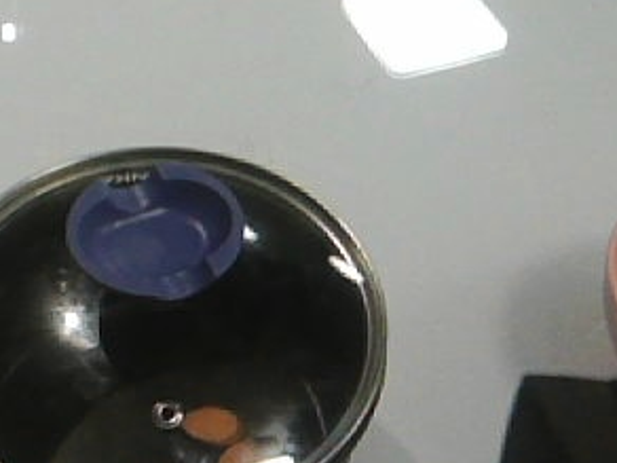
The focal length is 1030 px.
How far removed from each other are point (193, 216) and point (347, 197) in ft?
0.675

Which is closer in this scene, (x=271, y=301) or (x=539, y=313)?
(x=271, y=301)

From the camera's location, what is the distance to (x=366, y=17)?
0.665 metres

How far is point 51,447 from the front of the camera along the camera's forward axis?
1.408ft

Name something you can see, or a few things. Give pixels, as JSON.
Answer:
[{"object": "lid", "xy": [39, 352]}]

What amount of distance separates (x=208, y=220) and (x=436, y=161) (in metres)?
0.249

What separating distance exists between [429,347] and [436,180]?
11.3cm

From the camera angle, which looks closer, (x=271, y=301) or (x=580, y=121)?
(x=271, y=301)

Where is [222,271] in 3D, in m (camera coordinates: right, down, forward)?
(-0.028, 0.013, 0.339)

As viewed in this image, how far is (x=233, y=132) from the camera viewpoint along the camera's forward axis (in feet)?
1.913

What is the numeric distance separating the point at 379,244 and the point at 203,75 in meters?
0.161

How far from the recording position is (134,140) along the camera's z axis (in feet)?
1.870

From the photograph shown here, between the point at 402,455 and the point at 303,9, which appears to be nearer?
the point at 402,455

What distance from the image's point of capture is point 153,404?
450mm

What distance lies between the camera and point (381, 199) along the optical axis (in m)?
0.558

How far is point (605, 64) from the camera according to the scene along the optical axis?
2.144 ft

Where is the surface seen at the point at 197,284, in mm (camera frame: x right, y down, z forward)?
(-36, 17, 339)

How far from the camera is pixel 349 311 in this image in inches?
15.83
